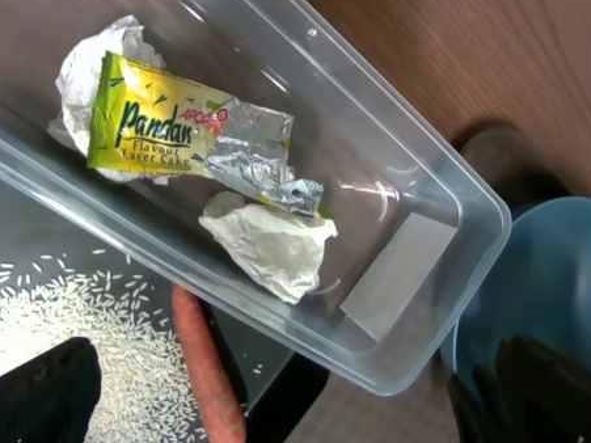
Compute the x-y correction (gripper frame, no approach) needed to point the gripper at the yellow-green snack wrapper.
left: 71 mm, then up: 18 mm
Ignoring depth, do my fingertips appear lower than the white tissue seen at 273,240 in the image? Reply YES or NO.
YES
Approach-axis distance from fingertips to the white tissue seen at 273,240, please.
approximately 156 mm
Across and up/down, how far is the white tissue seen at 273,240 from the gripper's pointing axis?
left: 13 mm, then down: 61 mm
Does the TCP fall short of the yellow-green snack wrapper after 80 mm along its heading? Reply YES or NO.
YES
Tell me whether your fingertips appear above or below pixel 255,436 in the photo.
above
